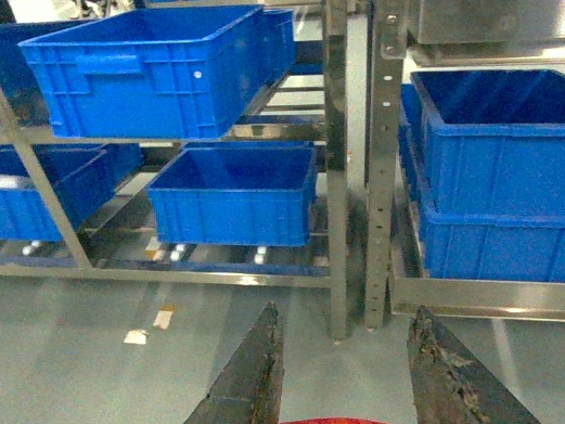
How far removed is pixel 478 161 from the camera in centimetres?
72.8

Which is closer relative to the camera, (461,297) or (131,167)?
(461,297)

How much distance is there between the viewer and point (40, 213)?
1.204 m

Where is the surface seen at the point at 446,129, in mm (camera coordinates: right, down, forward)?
(269, -135, 704)

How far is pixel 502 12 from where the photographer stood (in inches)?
21.36

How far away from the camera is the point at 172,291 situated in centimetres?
140.4

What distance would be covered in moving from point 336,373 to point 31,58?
3.152 feet

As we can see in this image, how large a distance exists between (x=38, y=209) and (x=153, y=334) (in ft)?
1.551

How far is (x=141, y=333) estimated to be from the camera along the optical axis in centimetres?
128.9

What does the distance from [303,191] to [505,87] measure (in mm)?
595

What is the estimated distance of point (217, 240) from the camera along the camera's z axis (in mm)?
1168

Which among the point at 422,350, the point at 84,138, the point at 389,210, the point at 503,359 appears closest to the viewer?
the point at 422,350

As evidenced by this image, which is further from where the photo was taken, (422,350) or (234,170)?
(234,170)

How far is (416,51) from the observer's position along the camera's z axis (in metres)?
0.674

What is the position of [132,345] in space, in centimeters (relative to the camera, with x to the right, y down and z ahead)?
(-42.8, 38.3, 126.0)

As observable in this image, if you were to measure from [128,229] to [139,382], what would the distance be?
443 mm

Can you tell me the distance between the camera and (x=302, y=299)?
133.1 cm

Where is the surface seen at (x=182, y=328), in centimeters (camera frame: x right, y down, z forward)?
(-29.3, 34.2, 129.2)

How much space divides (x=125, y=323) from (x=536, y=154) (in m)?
1.169

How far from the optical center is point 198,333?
127.3 cm

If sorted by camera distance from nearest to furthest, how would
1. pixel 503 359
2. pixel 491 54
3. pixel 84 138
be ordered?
pixel 491 54 < pixel 84 138 < pixel 503 359

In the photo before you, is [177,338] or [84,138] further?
[177,338]

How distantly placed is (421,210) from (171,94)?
542 millimetres
